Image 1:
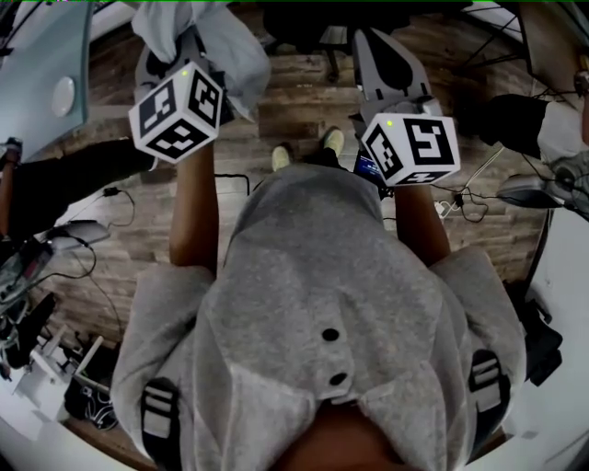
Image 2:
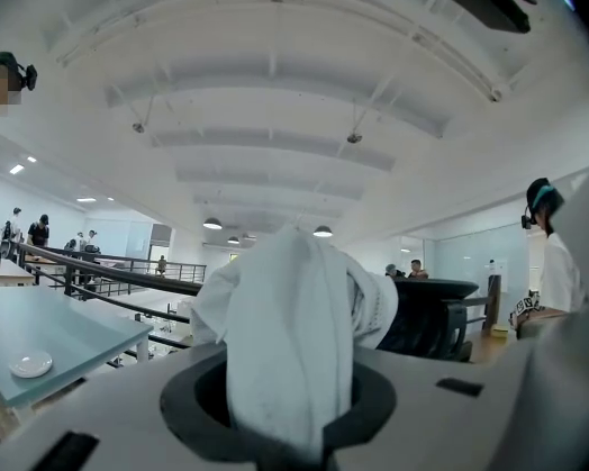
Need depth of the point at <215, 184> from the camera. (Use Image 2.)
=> roughly 4.31 meters
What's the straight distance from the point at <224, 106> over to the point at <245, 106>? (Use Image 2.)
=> roughly 0.36 meters
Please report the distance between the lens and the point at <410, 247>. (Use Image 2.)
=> roughly 3.97 meters
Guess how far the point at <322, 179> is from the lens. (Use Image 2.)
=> roughly 4.12 meters
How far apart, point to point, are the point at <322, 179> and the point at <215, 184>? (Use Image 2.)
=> roughly 2.88 meters
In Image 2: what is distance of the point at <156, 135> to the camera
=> roughly 2.59 meters
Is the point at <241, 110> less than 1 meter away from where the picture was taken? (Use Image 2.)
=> no
